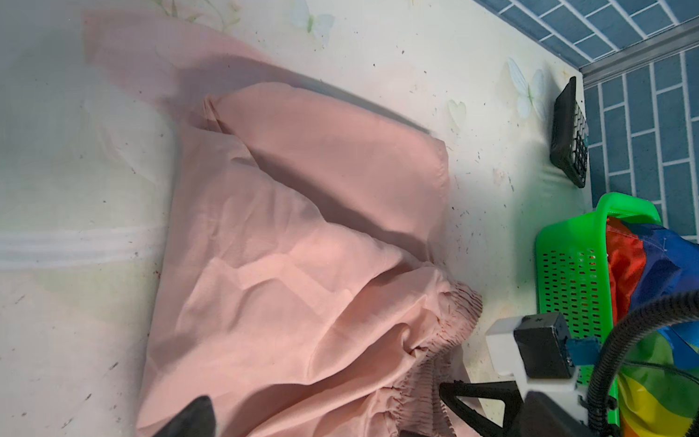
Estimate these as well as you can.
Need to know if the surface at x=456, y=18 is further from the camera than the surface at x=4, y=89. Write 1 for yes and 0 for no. 1
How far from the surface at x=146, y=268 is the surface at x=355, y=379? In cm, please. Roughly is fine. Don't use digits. Sixteen centimetres
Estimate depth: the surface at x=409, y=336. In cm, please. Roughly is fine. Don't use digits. Twenty-five centimetres
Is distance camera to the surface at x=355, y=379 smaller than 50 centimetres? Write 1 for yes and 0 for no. 1
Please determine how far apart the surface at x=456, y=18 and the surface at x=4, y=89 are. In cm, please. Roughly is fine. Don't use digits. Forty-two centimetres
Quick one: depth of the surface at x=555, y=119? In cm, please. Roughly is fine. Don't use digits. Fifty centimetres
